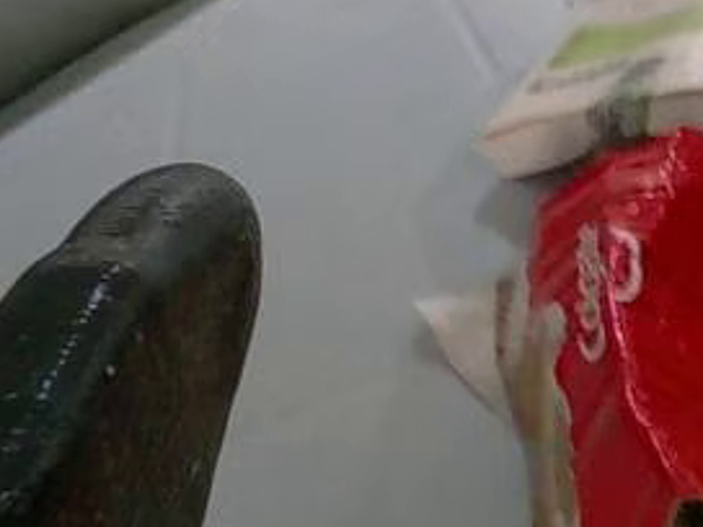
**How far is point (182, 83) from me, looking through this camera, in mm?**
382mm or so.

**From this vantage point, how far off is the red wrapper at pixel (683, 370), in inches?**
It's about 7.0in away.

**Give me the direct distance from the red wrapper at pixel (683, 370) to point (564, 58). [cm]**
Approximately 13.2cm.

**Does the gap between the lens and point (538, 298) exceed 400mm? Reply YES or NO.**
NO

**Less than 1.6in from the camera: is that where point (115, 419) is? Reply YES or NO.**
NO

